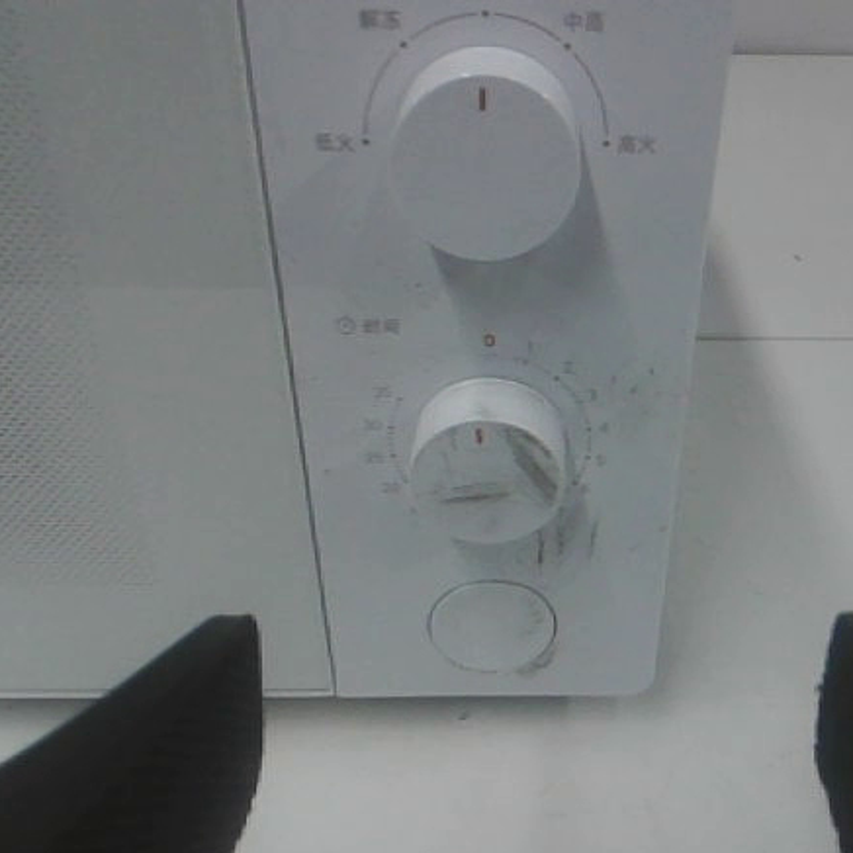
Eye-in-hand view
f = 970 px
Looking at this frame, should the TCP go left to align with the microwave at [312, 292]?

yep

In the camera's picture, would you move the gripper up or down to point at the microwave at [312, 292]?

up

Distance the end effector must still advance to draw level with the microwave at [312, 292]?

0.113 meters

